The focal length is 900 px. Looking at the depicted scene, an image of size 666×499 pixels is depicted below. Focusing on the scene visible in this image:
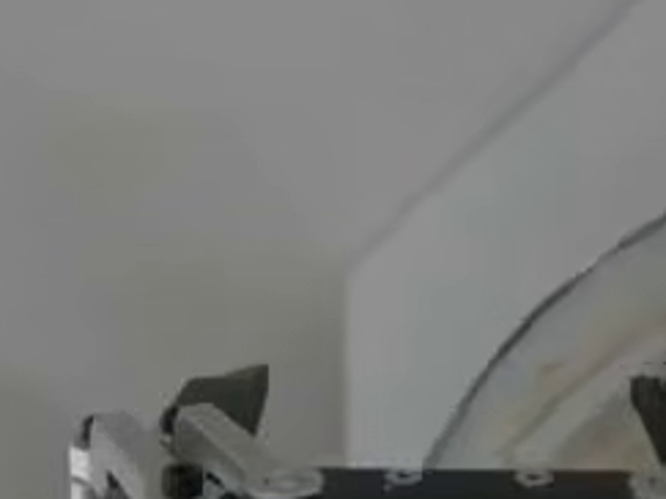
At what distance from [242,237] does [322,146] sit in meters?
0.09

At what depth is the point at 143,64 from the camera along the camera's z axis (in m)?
0.62

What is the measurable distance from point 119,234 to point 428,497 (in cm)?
53.6

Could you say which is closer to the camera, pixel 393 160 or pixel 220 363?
pixel 393 160

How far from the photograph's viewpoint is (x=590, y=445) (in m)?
0.29

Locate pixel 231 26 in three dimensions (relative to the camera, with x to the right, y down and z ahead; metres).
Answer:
(-0.069, -0.153, 0.613)

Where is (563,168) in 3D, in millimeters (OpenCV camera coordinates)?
(138, -48, 528)

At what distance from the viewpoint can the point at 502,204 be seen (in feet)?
1.83

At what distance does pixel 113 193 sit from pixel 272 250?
12.1 centimetres

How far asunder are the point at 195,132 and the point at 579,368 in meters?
0.42

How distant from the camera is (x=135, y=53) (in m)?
0.62

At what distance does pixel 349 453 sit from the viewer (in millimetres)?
505

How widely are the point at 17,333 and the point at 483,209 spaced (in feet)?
1.19

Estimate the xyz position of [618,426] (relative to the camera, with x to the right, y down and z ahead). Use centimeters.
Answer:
(9.2, 5.6, 28.9)

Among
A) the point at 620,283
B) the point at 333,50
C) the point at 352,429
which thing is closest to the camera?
the point at 620,283

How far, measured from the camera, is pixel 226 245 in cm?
67.6

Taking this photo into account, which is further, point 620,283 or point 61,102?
point 61,102

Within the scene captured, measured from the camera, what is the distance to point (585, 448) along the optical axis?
290 millimetres

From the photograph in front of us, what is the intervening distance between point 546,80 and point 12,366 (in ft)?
1.48

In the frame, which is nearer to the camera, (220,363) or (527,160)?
(527,160)

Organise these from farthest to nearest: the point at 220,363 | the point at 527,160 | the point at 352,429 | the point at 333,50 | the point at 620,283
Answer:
the point at 220,363 > the point at 333,50 > the point at 527,160 > the point at 352,429 > the point at 620,283

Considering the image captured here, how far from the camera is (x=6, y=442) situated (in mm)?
733

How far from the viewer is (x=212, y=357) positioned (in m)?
0.71
